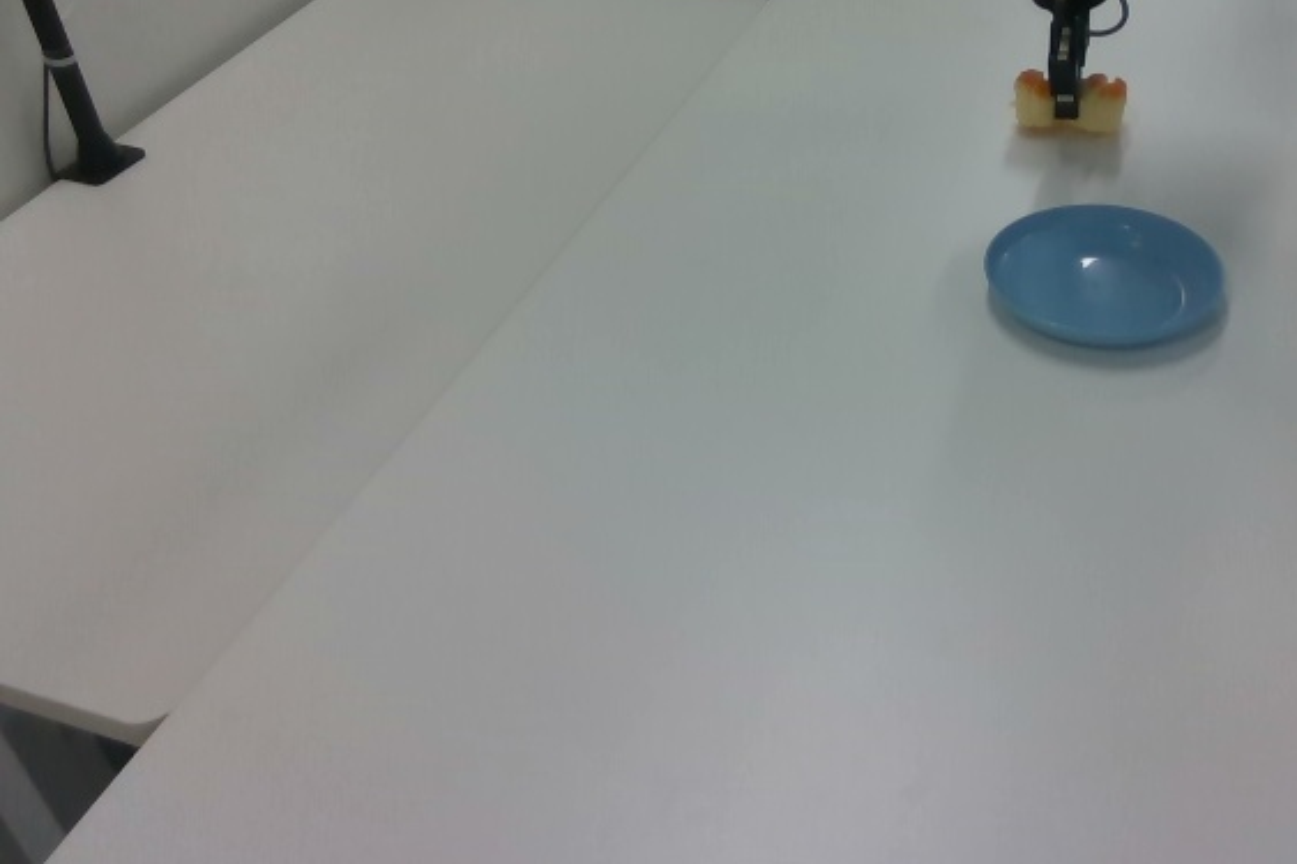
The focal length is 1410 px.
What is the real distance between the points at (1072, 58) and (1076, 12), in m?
0.044
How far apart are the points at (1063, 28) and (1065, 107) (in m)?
0.094
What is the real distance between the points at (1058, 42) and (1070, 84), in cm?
4.7
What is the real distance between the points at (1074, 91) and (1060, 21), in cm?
7.3
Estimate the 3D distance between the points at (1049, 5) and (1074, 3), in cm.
2.4
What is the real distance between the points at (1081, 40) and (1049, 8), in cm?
5.3
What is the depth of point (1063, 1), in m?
1.327
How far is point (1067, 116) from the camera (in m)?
1.418
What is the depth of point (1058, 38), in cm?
134.7
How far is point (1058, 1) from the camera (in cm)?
132.9
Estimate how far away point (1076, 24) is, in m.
1.341
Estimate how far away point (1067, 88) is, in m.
1.377
